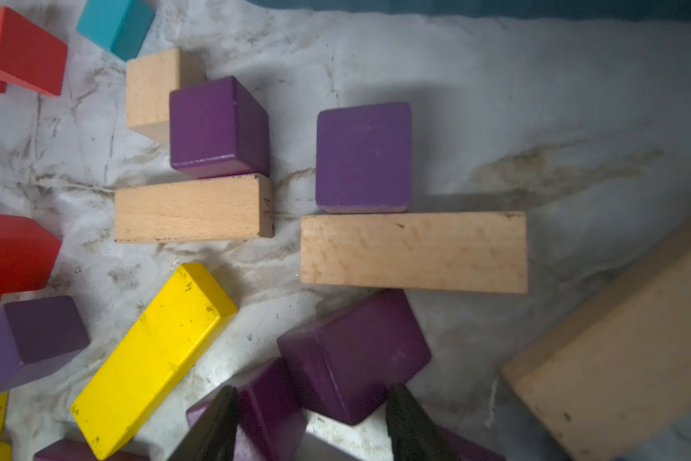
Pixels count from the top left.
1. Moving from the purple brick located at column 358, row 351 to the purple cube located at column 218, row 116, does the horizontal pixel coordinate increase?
no
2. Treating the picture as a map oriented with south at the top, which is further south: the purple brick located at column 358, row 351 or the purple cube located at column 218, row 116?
the purple cube
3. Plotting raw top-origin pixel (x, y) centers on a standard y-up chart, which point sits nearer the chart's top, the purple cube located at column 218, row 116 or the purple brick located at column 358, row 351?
the purple brick
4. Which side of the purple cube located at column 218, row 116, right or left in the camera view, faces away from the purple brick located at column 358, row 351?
left
